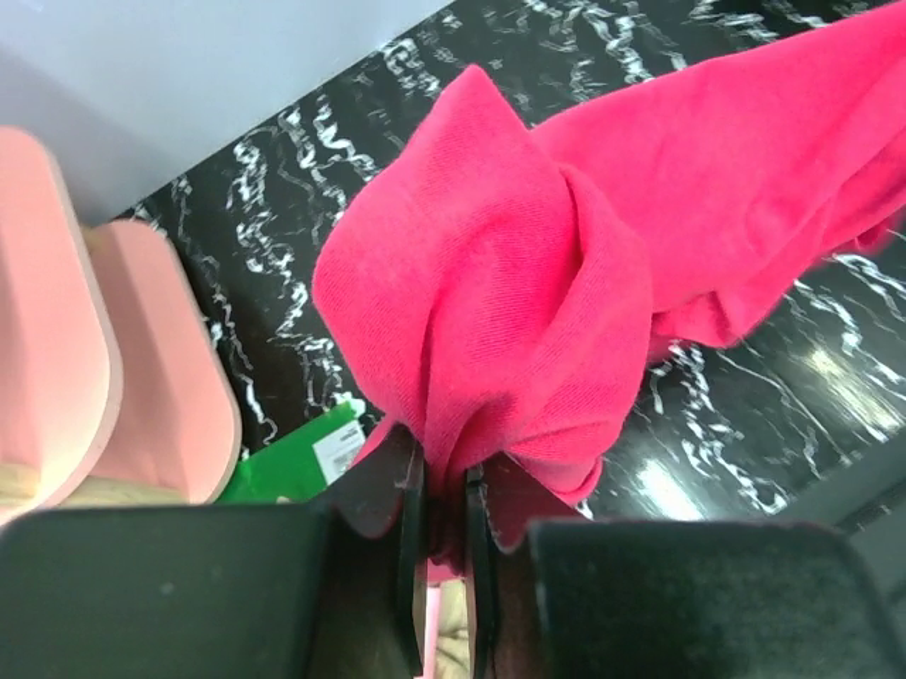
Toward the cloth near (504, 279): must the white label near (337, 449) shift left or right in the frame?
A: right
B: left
A
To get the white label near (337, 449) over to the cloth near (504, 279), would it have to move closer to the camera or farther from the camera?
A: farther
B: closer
B
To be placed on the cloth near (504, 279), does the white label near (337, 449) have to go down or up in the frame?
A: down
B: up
B
